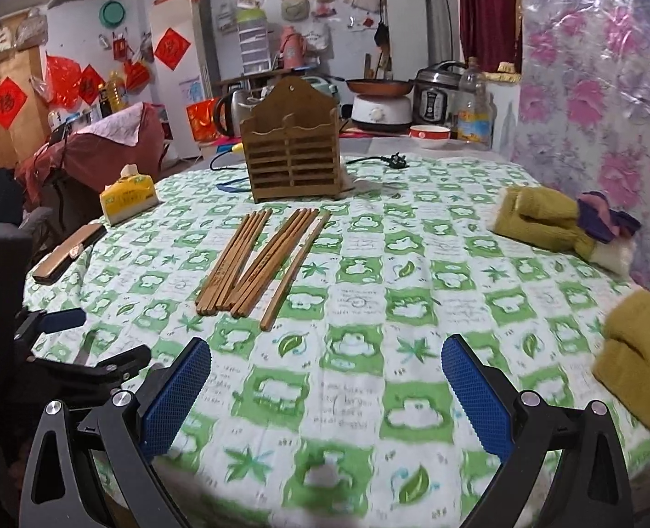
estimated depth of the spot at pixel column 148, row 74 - 2.03 m
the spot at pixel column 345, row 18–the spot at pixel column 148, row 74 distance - 2.07 m
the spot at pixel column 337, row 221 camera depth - 0.36 m
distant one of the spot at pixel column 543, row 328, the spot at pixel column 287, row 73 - the spot at pixel column 287, row 73
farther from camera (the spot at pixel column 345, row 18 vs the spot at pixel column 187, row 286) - the spot at pixel column 345, row 18
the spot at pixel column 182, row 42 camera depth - 1.68 m
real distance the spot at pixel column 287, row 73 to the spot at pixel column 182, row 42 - 1.08 m
